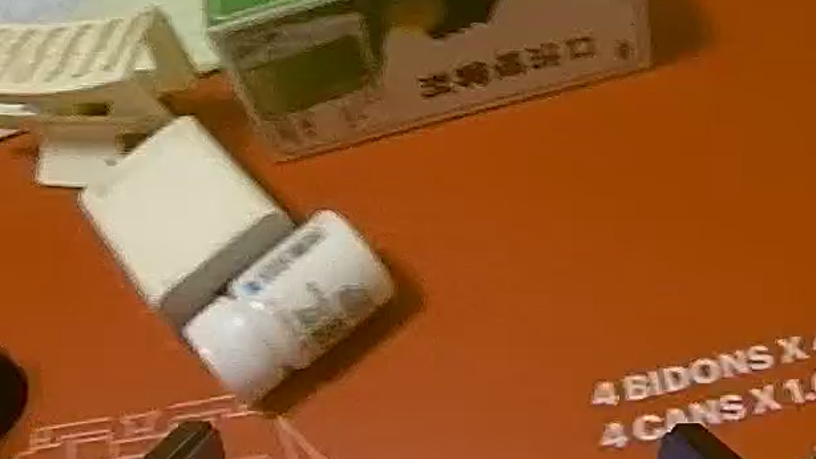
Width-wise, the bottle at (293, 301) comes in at three centimetres.
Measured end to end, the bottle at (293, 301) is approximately five centimetres.
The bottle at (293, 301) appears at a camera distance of twenty-three centimetres.
